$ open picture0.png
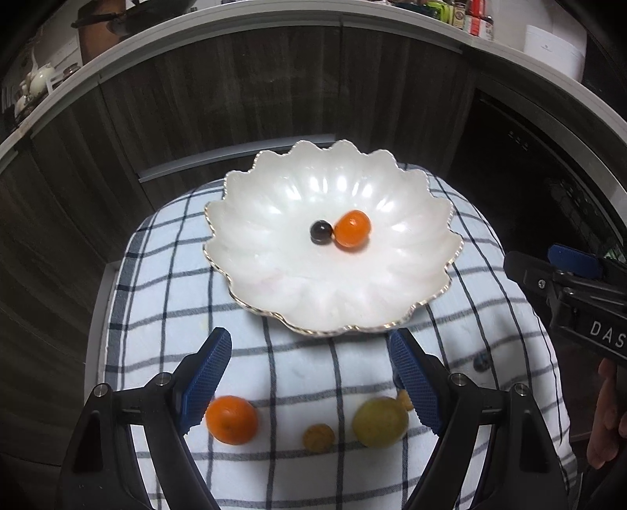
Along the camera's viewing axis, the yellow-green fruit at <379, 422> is 150 mm out.
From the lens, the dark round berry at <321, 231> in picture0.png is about 273 mm away.
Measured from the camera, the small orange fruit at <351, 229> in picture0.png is 260 mm away.
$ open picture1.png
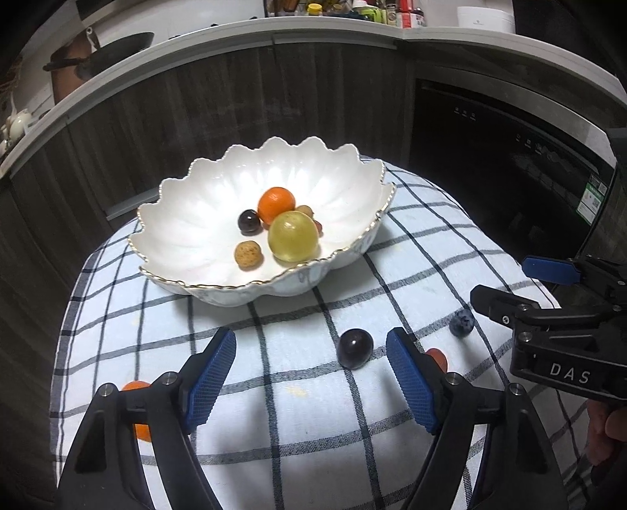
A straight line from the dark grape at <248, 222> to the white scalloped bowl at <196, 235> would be 77 mm long.
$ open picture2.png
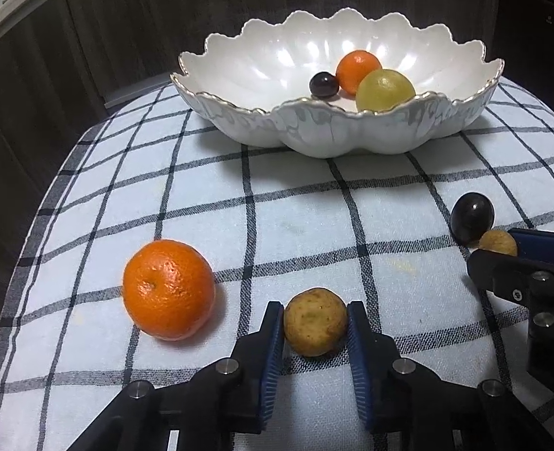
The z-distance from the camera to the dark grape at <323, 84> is 242 mm.
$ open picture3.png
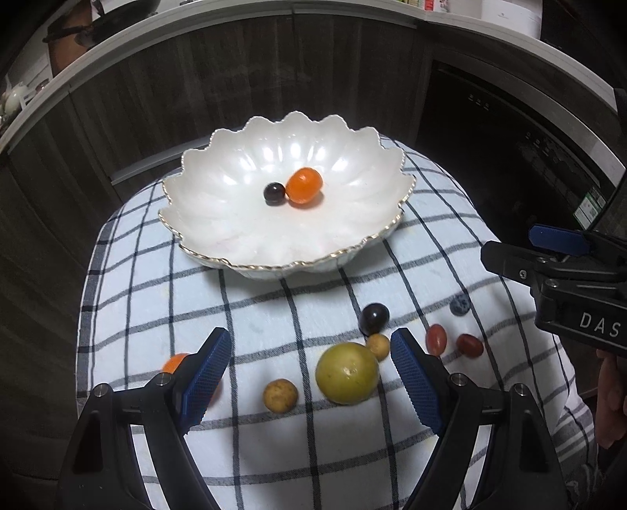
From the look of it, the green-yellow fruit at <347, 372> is 147 mm from the camera.
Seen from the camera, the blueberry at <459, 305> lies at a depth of 197 mm.
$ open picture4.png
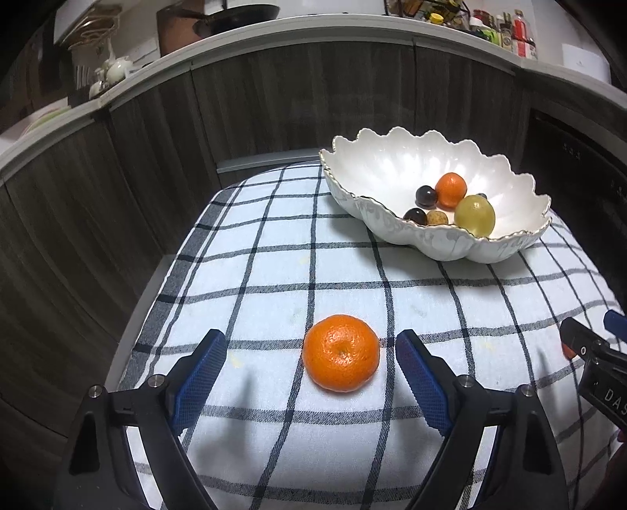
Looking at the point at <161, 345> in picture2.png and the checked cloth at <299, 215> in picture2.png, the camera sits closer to the point at <161, 345> in picture2.png.
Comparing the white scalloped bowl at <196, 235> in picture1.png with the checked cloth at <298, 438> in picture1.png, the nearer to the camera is the checked cloth.
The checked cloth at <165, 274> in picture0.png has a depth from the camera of 269 mm.
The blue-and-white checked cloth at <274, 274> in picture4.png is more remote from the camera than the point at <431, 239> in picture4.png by 56 mm.
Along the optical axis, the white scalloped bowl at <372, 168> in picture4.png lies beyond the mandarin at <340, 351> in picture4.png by 192 mm.
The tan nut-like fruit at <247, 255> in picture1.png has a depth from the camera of 217 mm.
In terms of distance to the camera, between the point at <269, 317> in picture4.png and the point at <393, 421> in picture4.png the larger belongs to the point at <269, 317> in picture4.png.
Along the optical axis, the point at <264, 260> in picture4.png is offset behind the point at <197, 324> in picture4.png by 48 mm.
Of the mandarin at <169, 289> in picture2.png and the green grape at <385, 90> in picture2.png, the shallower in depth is the mandarin.
